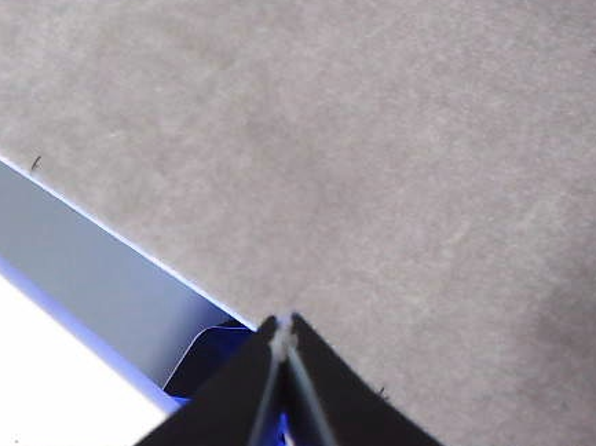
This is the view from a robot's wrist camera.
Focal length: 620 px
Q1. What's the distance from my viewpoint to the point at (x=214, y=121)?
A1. 0.305 m

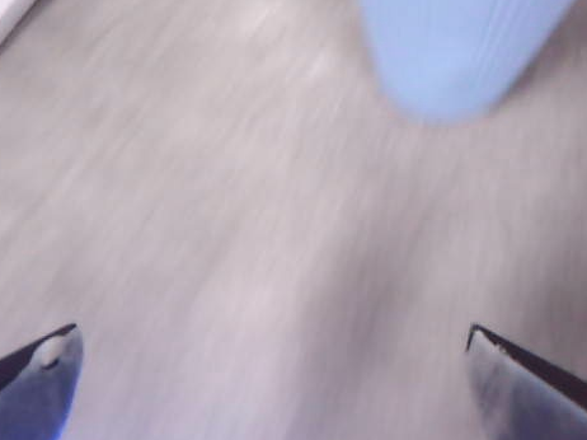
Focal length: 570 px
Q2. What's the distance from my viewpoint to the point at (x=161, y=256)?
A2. 0.235 m

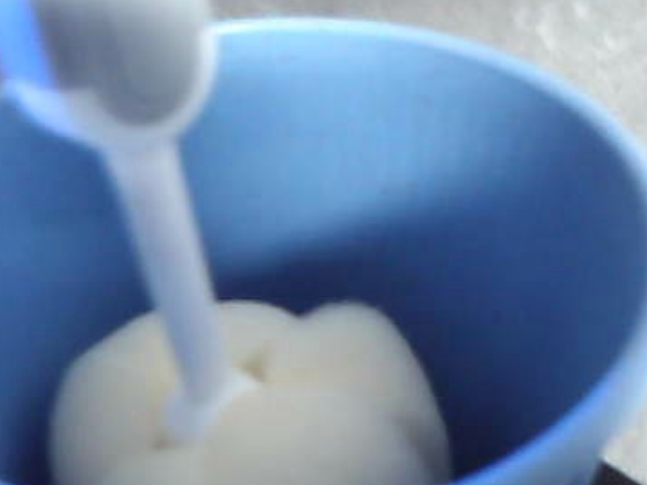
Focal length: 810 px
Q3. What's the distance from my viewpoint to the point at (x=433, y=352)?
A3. 0.122 m

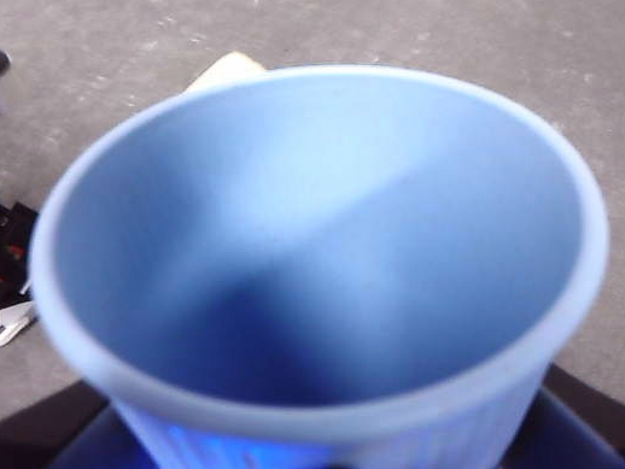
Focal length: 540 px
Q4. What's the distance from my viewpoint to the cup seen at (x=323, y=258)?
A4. 0.123 m

